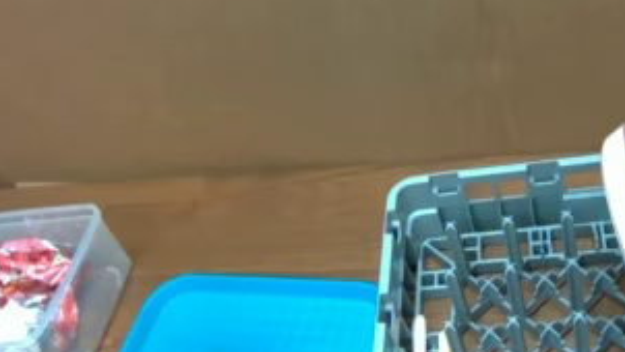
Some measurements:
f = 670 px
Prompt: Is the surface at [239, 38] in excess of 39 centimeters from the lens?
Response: yep

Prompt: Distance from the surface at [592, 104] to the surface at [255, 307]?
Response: 42.8 centimeters

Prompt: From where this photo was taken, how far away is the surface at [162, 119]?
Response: 90.0 centimeters

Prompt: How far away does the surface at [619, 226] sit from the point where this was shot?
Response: 44.8 centimeters

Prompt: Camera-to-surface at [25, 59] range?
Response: 89.1 centimeters

